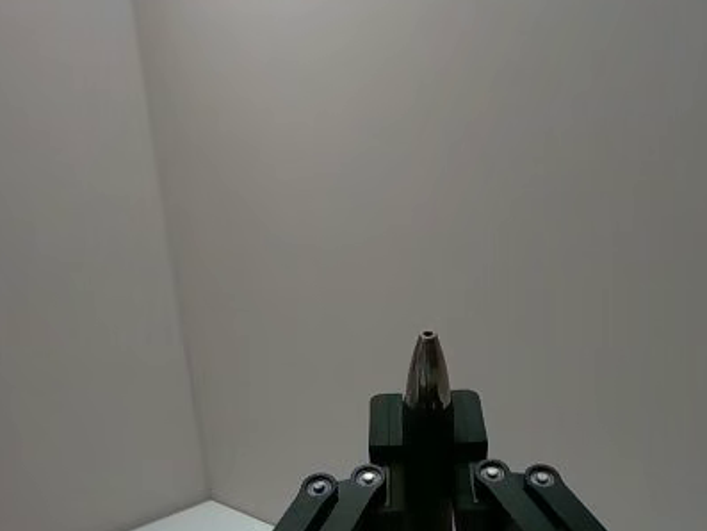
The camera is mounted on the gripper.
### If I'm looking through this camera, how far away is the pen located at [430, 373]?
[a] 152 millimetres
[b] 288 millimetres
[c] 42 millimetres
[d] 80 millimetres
a

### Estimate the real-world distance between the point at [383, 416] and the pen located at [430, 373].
17 millimetres

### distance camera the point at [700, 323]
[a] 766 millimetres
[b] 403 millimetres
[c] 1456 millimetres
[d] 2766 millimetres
b

